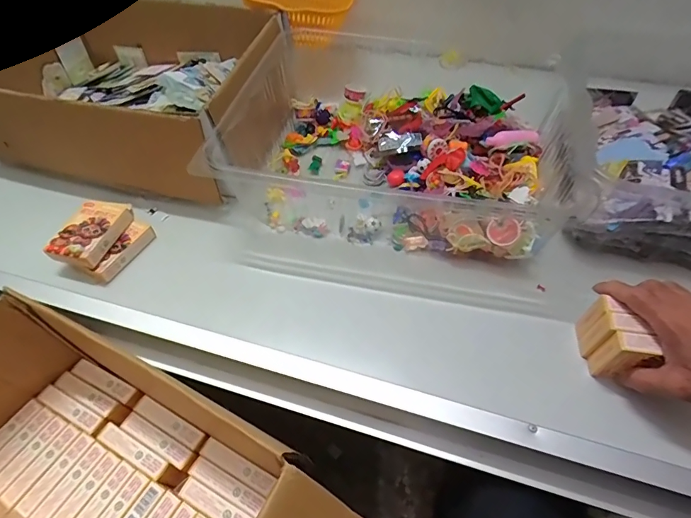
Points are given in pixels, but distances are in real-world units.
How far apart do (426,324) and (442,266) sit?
3.24 inches

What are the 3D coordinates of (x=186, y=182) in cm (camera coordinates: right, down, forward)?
(-22.7, -10.9, 59.2)

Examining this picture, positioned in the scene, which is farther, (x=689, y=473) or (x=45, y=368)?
(x=45, y=368)

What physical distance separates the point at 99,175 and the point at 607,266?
753mm

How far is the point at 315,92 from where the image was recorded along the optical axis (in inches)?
31.49

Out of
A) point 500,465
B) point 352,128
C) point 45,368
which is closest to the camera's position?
point 500,465

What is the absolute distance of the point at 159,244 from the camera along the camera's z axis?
56.3 centimetres

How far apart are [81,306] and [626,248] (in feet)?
2.284

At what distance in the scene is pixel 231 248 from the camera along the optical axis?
0.554 m

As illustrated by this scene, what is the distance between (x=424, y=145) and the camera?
2.032 feet

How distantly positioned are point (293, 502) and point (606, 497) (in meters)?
0.333

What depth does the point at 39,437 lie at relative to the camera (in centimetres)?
47.0

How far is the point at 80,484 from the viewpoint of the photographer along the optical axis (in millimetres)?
442

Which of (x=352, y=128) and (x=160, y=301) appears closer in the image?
(x=160, y=301)

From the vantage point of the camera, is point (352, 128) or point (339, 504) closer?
point (339, 504)

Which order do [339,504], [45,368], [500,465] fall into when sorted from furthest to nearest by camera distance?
[45,368] → [500,465] → [339,504]

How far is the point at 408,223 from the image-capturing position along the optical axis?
56.8cm

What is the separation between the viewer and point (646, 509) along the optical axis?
0.417 meters

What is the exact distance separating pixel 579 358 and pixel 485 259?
15.6cm

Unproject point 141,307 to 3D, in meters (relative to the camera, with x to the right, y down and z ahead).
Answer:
(-0.268, 0.064, 0.542)

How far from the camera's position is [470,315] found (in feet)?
1.648

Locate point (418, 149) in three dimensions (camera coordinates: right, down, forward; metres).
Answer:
(0.112, -0.167, 0.630)

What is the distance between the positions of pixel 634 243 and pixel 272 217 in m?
0.484
